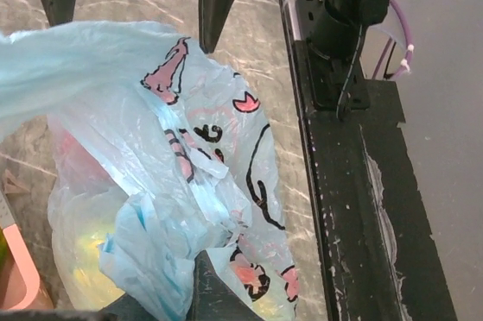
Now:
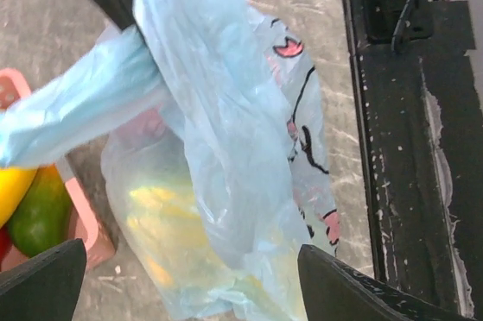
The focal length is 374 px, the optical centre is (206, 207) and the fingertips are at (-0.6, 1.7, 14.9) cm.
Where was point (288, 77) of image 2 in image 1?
[243, 131]
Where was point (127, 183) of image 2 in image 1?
[77, 232]
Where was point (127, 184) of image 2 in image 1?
[77, 233]
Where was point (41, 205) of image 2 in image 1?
out of view
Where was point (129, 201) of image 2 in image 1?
[77, 253]
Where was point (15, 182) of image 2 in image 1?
out of view
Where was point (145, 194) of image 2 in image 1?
[97, 247]
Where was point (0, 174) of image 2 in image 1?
out of view
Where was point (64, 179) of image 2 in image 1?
[2, 225]
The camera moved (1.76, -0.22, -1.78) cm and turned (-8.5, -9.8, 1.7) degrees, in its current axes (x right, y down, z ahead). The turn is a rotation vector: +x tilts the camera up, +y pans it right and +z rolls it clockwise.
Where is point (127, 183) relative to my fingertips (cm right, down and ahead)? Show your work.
Match in image 1: (77, 232)
Lens distortion: small
Without the rotation = (77, 232) rotated by (8.5, 9.8, -1.7) degrees = (145, 179)
Shift in x = 145 - 127 = 18 px
Pixels from centre = 145 - 206 = -61 px
Depth = (focal length * move right - pixels from centre * move ahead) / shift = (374 * 1.76 - (-61) * (-1.78)) / 18 = (658.24 - 108.58) / 18 = 549.66 / 18 = 30.5 cm
Right of the camera = (x - centre x) * depth / focal length = (127 - 206) * 30.5 / 374 = -6.4 cm
Down from the camera = (y - centre y) * depth / focal length = (183 - 207) * 30.5 / 374 = -2.0 cm
From the fingertips = (right, down, depth) - fingertips = (-6.4, -2.0, 30.5) - (-0.6, 1.7, 14.9) = (-5.8, -3.7, 15.6) cm
Would closing now pinch that exact spot? no
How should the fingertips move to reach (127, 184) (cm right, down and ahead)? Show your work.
Match in image 1: (77, 233)
Lens distortion: small
Without the rotation = (77, 233) rotated by (8.5, 9.8, -1.7) degrees = (145, 180)
Shift in x = 145 - 127 = 18 px
Pixels from centre = 145 - 206 = -61 px
Depth = (focal length * move right - pixels from centre * move ahead) / shift = (374 * 1.76 - (-61) * (-1.78)) / 18 = (658.24 - 108.58) / 18 = 549.66 / 18 = 30.5 cm
Right of the camera = (x - centre x) * depth / focal length = (127 - 206) * 30.5 / 374 = -6.4 cm
Down from the camera = (y - centre y) * depth / focal length = (184 - 207) * 30.5 / 374 = -1.9 cm
From the fingertips = (right, down, depth) - fingertips = (-6.4, -1.9, 30.5) - (-0.6, 1.7, 14.9) = (-5.8, -3.6, 15.6) cm
Would closing now pinch that exact spot? no
